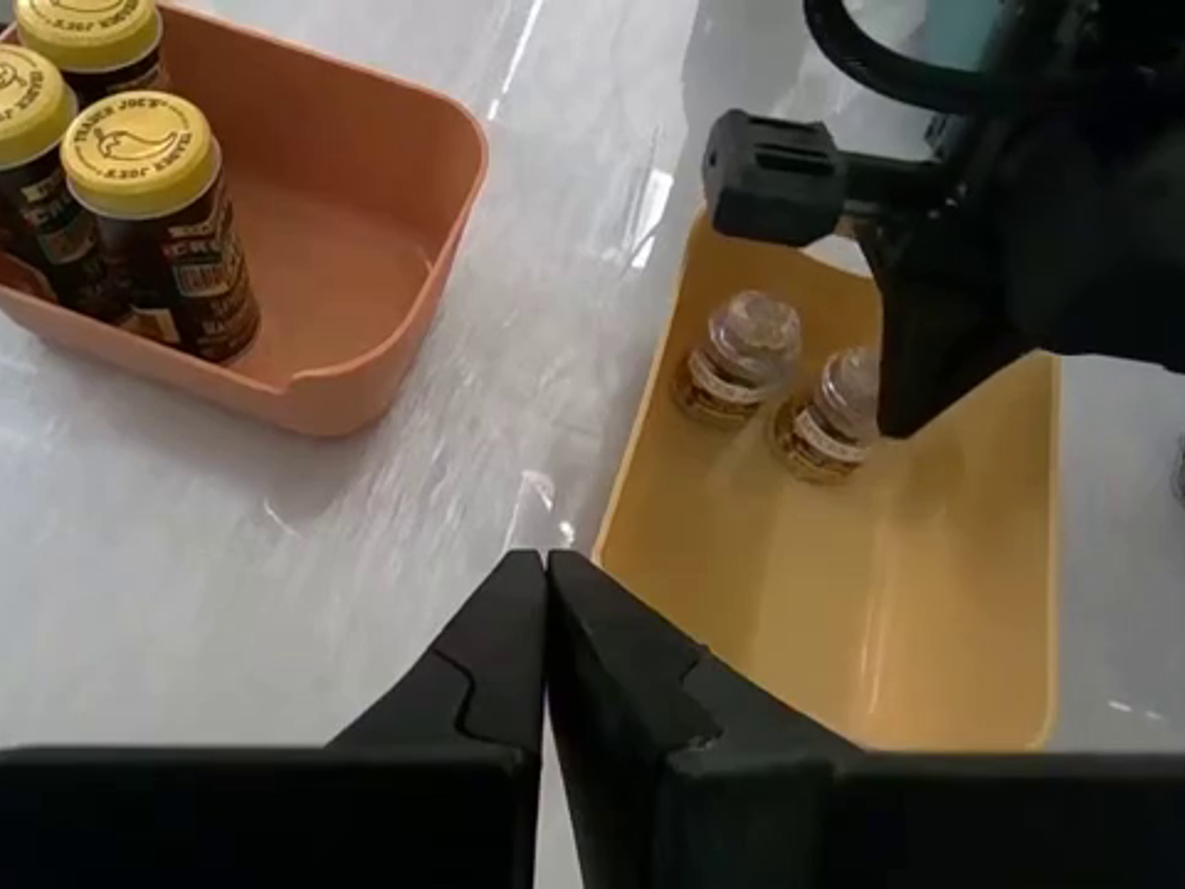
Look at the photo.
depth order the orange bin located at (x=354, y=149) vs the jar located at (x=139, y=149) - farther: the orange bin
